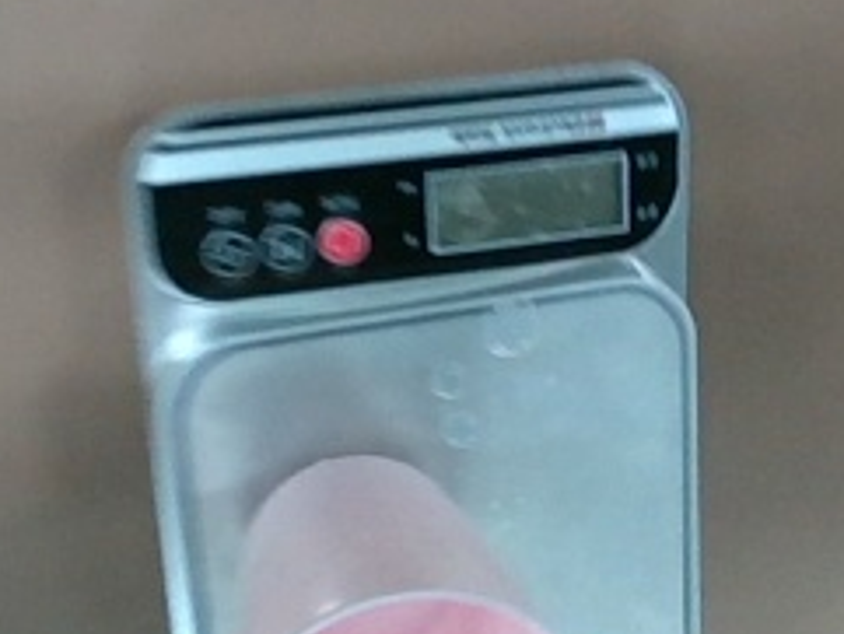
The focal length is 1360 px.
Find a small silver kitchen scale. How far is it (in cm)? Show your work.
Location: (425, 271)
Edges: (152, 448), (696, 400)
Size in pixels = √((696 − 152)² + (448 − 400)²) = 546 px
Real size ≈ 14.4 cm
Distance from the camera = focal length × real size / size in pixels = 1360 × 14.4 / 546 = 35.9 cm
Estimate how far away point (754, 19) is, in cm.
37.2
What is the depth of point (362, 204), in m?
0.338
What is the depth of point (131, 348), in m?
0.362
